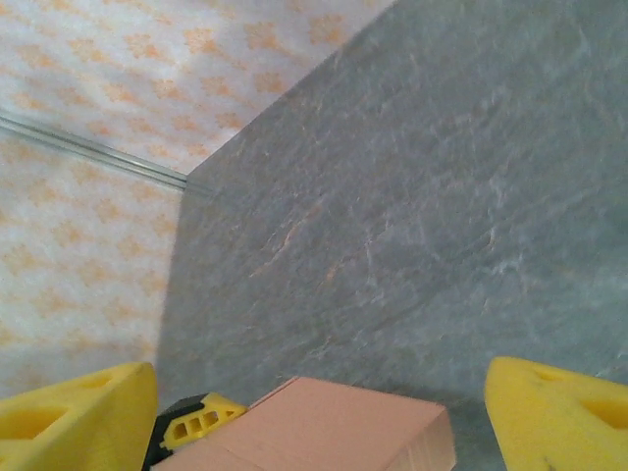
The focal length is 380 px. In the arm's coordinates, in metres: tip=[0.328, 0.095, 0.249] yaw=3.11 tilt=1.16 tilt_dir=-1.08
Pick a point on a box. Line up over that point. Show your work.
Box: at (312, 424)
Where the gripper would land: (609, 403)
Gap right in the picture ≈ -0.149 m
Gap up in the picture ≈ -0.012 m
Picture right, in the arm's axes = (cos(yaw), sin(yaw)) = (cos(3.11), sin(3.11)) = (-1.000, 0.032)
Picture up, in the arm's axes = (-sin(yaw), cos(yaw)) = (-0.032, -1.000)
Move = gap right × picture right + gap up × picture up = -0.149 × (-1.000, 0.032) + (-0.012) × (-0.032, -1.000) = (0.149, 0.007) m
Target = tip + move = (0.328, 0.095) + (0.149, 0.007) = (0.477, 0.102) m
Distance to move = √(0.149² + 0.007²) = 0.149 m
Lined up before the move (within 0.02 m)? 0.149 ≥ 0.02, so no
